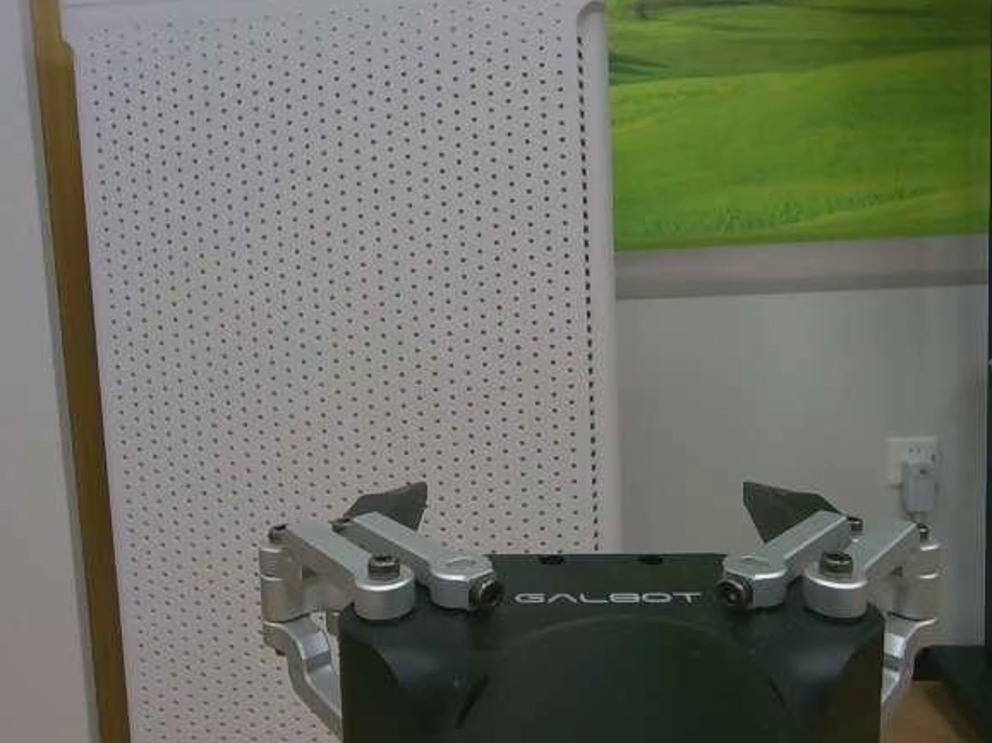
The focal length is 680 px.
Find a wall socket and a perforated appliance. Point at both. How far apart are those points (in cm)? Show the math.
Wall socket: at (913, 472), depth ≈ 114.7 cm
Perforated appliance: at (345, 263), depth ≈ 68.5 cm
Difference across the image ≈ 88.4 cm
Depth difference = 114.7 − 68.5 = 46.2 cm
Straight-line distance = √(difference across the image² + depth difference²) = √(88.4² + 46.2²) = 99.7 cm
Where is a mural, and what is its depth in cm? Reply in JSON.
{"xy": [790, 74], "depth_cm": 113.7}
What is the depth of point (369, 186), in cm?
67.5
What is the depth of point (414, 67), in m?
0.662
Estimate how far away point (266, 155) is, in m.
0.682
